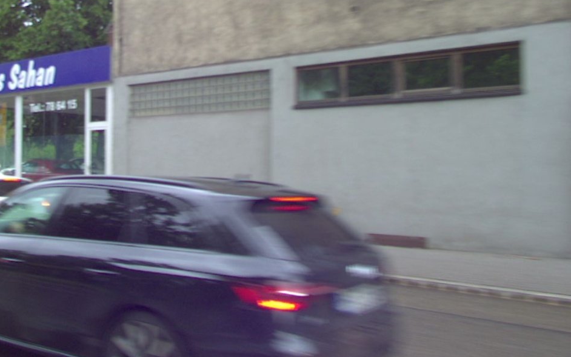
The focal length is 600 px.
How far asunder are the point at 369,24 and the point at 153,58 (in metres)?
5.45

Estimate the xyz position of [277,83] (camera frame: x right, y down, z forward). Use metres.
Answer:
(-0.19, -1.95, 12.82)

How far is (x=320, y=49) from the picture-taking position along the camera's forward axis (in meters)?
12.3

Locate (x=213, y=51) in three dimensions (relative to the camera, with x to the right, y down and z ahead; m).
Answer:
(-1.65, -2.82, 13.62)

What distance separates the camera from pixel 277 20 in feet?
42.1

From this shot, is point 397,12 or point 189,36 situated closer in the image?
point 397,12

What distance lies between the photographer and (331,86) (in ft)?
42.2

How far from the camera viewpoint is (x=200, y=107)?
13907 millimetres

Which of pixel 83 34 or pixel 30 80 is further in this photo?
pixel 83 34

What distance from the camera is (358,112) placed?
1203 cm

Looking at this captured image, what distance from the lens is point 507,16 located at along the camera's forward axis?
1078 cm

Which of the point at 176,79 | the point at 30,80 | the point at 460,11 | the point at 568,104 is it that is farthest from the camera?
the point at 30,80

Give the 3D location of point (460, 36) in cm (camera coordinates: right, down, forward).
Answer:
(295, -241, 1112)

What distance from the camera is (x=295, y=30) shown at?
1261 cm

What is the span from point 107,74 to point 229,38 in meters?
3.77

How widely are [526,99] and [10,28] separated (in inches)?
887

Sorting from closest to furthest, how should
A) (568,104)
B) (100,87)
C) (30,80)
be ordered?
(568,104)
(100,87)
(30,80)

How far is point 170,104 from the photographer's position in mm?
14453

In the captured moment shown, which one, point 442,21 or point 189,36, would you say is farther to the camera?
point 189,36

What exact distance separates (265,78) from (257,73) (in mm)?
255

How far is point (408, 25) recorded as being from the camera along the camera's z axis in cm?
1154

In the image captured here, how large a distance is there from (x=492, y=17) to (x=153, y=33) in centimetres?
762

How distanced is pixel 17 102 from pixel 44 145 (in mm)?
12324
